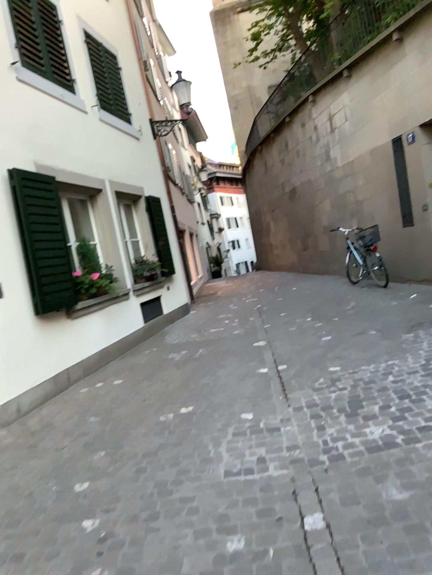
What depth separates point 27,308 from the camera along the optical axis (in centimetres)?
483

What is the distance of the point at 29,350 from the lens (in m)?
4.74

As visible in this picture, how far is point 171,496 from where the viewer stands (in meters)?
2.62

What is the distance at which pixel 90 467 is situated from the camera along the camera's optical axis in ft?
10.3

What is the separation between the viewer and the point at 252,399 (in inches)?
157

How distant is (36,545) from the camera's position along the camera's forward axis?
2.36m

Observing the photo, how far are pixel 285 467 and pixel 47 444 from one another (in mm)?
1919

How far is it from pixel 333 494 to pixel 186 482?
840mm

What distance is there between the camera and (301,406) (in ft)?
11.9

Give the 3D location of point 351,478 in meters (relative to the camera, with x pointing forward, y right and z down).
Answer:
(2.50, 0.71, 1.03)

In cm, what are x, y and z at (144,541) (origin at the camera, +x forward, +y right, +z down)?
(224, -33, 122)

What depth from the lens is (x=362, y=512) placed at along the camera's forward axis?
2188 millimetres

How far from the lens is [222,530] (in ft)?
7.36

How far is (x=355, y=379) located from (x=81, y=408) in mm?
2446

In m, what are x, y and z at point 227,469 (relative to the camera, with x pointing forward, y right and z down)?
(2.85, 0.07, 1.12)
